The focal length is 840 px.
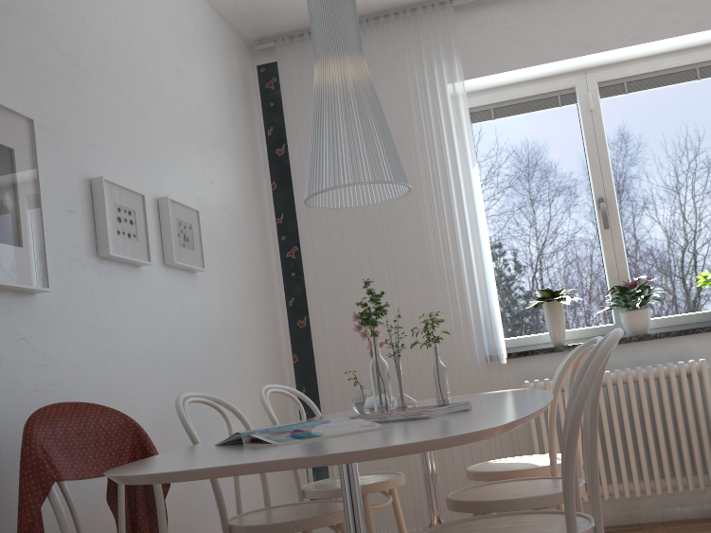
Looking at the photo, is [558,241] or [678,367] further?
[558,241]

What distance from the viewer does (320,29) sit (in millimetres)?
2292

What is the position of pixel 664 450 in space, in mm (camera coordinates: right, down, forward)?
(1483, 883, 4011)

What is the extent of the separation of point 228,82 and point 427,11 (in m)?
1.16

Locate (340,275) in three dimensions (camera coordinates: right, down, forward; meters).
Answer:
(-0.08, 0.05, 4.62)

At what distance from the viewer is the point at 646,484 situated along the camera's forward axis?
4011mm

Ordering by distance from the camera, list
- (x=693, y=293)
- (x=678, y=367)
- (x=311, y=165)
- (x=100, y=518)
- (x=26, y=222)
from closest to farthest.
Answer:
(x=311, y=165) → (x=26, y=222) → (x=100, y=518) → (x=678, y=367) → (x=693, y=293)

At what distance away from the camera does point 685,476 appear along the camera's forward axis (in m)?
4.02

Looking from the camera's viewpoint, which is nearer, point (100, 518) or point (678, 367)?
point (100, 518)

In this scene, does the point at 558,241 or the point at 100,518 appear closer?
the point at 100,518

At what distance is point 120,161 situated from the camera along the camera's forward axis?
10.2 ft

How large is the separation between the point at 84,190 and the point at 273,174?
2.11 meters

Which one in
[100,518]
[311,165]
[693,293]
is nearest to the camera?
[311,165]

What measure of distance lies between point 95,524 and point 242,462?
1.44 meters

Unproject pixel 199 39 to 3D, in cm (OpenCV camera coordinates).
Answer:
(-76, -111, 415)

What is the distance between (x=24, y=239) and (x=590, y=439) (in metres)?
1.61

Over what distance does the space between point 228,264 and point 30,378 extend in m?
1.74

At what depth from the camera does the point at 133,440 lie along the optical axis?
7.44ft

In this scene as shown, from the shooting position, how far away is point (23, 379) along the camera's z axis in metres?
2.31

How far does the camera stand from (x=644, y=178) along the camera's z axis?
15.2 ft

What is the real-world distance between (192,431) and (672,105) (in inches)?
134

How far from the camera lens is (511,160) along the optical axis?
4.81 metres

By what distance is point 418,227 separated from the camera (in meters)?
4.53
